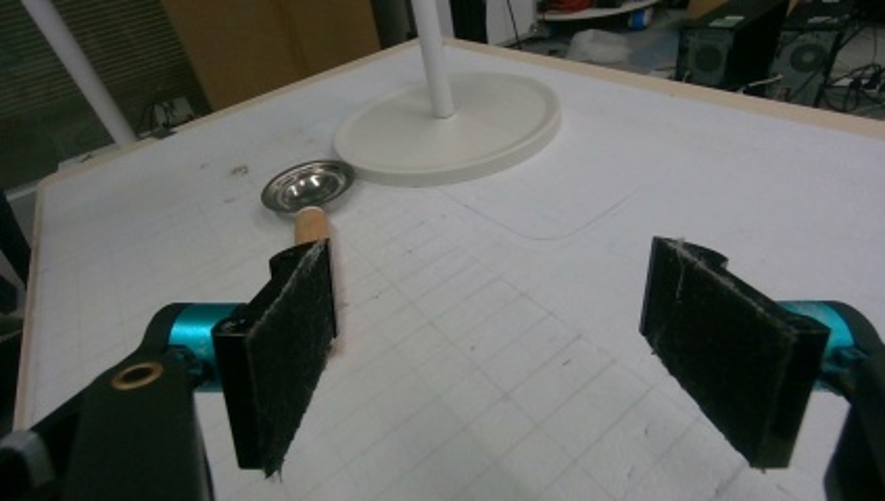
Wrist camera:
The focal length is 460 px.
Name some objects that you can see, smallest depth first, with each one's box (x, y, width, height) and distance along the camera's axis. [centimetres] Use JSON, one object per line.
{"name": "white round stand base", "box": [334, 73, 225, 113], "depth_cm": 38.9}
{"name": "black computer tower", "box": [766, 0, 88, 106], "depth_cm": 126.8}
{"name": "black computer tower", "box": [674, 0, 113, 96], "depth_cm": 135.7}

